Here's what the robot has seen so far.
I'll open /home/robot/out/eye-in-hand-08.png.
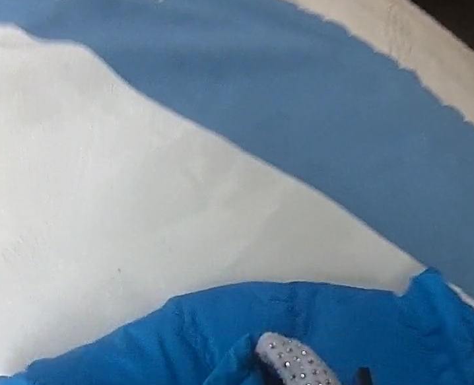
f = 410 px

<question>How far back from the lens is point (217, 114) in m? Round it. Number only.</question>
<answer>0.26</answer>
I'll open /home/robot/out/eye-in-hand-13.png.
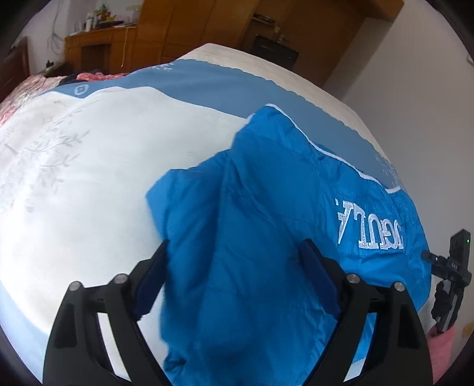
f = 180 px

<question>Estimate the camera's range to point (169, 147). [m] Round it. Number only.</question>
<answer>0.19</answer>
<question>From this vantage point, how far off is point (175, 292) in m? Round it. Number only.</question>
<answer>0.09</answer>
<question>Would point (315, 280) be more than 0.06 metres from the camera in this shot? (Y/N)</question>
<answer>Y</answer>
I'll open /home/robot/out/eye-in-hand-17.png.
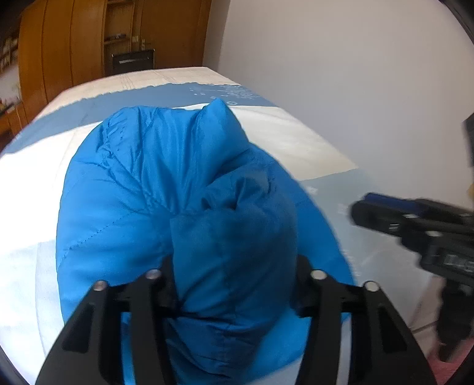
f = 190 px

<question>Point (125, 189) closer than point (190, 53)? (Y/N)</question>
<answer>Y</answer>
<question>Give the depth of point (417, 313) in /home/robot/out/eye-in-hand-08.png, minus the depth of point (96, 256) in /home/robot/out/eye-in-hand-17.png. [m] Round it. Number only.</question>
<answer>0.10</answer>
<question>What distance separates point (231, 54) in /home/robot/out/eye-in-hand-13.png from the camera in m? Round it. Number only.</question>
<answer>0.59</answer>
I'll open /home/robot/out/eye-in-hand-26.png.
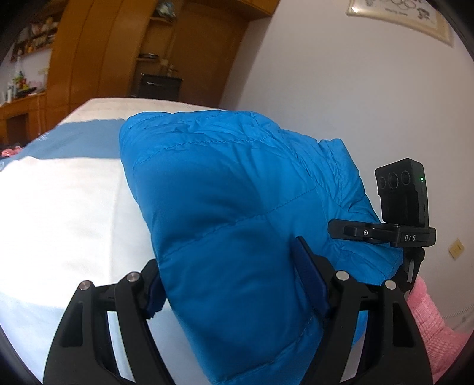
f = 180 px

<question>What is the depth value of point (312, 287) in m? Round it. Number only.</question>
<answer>0.07</answer>
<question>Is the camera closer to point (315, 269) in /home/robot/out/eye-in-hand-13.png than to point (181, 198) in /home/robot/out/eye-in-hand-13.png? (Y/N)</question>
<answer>Y</answer>
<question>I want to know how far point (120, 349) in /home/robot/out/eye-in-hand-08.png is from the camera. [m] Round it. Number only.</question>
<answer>0.14</answer>
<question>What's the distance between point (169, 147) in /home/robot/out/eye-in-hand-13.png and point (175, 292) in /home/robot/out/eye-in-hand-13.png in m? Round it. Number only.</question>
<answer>0.16</answer>
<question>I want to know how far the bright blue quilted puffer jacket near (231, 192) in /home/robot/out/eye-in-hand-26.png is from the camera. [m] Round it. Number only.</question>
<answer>0.11</answer>
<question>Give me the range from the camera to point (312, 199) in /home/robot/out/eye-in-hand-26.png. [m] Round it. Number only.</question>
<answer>0.14</answer>
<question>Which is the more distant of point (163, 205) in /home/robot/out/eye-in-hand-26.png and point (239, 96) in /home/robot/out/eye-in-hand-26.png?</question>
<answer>point (239, 96) in /home/robot/out/eye-in-hand-26.png</answer>
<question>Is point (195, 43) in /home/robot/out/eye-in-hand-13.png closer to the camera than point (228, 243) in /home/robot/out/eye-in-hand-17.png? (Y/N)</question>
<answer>N</answer>
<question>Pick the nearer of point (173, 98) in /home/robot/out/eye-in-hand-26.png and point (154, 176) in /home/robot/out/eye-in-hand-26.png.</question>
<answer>point (154, 176) in /home/robot/out/eye-in-hand-26.png</answer>
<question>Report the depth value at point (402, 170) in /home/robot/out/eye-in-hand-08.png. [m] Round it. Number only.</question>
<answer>0.32</answer>
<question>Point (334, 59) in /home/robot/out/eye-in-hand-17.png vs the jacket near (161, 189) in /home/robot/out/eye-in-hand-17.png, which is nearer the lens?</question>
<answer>jacket near (161, 189) in /home/robot/out/eye-in-hand-17.png</answer>
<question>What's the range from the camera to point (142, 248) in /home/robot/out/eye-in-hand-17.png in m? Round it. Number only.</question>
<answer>0.11</answer>
